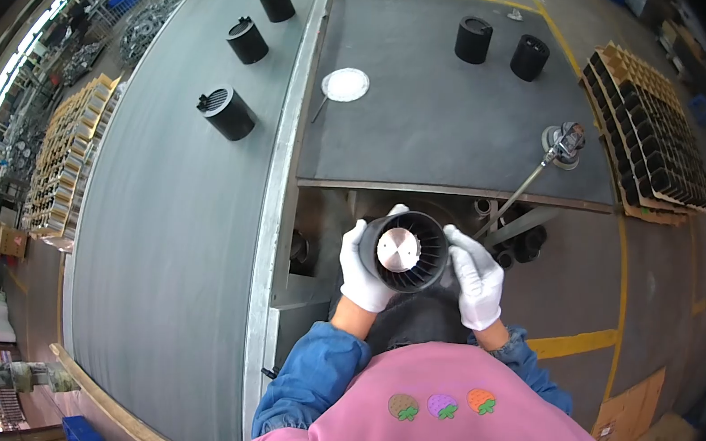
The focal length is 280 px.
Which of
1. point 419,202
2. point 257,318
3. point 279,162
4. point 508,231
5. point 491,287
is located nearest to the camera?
point 491,287

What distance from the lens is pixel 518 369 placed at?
0.277 meters

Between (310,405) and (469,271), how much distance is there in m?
0.260

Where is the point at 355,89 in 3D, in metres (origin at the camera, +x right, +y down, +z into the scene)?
(0.011, -0.317, 0.612)

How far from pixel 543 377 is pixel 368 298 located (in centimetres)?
30.7

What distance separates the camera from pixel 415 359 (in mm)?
287

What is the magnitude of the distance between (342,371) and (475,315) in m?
0.193

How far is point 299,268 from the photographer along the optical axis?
1128 millimetres

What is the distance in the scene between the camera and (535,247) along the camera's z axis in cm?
92.4

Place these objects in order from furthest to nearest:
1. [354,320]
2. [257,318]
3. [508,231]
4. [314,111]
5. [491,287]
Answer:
[508,231] > [314,111] > [257,318] > [354,320] > [491,287]

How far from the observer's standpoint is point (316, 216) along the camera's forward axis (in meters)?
1.274

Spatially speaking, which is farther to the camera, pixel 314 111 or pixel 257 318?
pixel 314 111

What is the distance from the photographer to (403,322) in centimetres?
41.0

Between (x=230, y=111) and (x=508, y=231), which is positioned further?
(x=508, y=231)

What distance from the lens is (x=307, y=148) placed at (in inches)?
23.04

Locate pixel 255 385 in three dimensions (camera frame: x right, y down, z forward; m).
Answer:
(-0.180, 0.313, 0.430)

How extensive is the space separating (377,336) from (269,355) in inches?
8.12

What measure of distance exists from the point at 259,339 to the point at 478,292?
1.254 feet

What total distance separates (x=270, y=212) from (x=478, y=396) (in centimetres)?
45.5

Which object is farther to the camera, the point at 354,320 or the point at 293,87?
the point at 293,87

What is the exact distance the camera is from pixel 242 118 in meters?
0.523

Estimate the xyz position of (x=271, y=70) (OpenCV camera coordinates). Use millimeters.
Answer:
(-205, -391, 616)

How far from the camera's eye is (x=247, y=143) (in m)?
0.572
